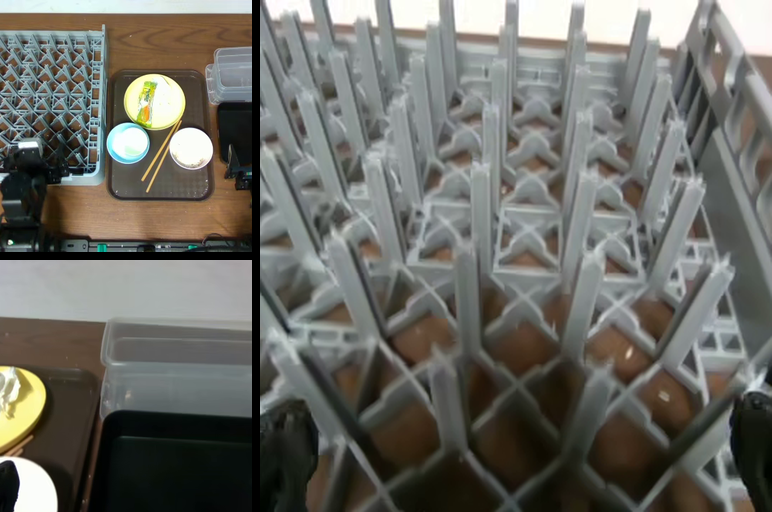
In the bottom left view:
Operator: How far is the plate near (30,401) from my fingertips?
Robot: 30.6 cm
